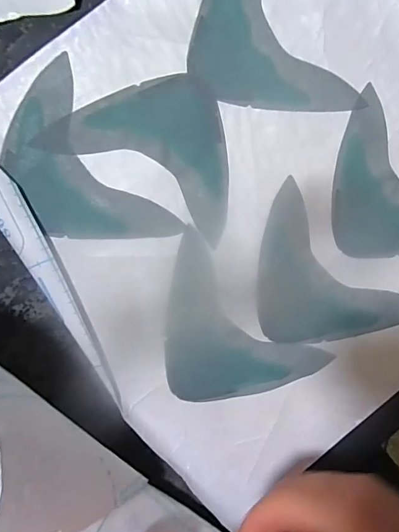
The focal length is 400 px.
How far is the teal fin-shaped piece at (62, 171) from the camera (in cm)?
33.9
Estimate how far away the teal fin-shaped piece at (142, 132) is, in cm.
34.6
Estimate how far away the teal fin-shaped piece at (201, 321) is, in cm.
36.0
